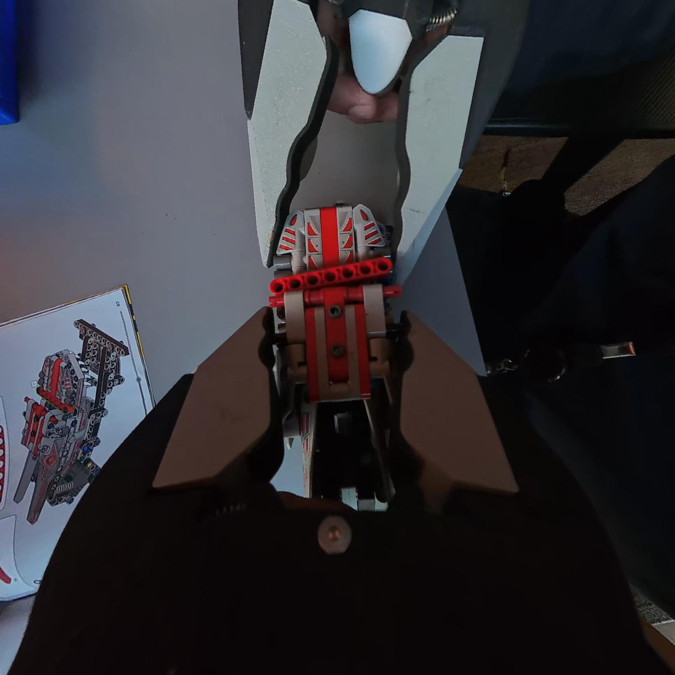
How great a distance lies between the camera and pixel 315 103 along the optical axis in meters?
0.115

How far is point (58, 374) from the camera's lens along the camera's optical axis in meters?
0.208

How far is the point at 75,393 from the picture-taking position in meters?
0.206

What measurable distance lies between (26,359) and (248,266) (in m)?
0.178

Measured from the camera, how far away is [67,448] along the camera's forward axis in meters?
0.200

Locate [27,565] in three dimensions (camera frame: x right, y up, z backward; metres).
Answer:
(-0.198, -0.146, -0.181)

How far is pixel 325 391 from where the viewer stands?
0.113 meters

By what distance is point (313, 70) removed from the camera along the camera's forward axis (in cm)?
11.1

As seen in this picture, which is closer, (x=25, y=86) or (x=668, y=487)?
(x=668, y=487)

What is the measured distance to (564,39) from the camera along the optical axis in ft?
0.679

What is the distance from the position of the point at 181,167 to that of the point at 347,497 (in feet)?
0.837

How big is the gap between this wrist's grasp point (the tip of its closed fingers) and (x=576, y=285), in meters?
0.165

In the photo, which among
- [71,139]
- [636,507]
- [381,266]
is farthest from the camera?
[71,139]

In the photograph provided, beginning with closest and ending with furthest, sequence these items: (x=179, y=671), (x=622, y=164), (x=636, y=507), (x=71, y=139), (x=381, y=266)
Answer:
(x=179, y=671)
(x=381, y=266)
(x=636, y=507)
(x=71, y=139)
(x=622, y=164)

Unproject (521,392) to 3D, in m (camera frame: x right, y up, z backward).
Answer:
(0.139, -0.041, -0.214)

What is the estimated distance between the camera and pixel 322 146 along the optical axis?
21.6 centimetres

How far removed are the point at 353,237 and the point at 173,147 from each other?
186 mm

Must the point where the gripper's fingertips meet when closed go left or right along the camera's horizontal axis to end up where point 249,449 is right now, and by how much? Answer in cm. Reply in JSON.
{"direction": "left", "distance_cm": 2.1}

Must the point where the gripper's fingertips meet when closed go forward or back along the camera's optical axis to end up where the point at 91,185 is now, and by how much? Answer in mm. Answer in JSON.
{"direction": "forward", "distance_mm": 67}

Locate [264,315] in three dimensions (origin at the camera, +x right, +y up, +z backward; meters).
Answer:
(-0.031, 0.010, -0.123)

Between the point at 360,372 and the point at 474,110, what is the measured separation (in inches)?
4.41

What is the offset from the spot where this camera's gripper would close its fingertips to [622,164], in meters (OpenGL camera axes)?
(0.915, 0.541, -0.757)

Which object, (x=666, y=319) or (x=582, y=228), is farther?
(x=582, y=228)

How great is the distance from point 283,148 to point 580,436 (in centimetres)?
23.6

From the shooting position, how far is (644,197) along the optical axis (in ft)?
0.578

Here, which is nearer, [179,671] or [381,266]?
[179,671]

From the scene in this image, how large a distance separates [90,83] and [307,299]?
0.932 feet
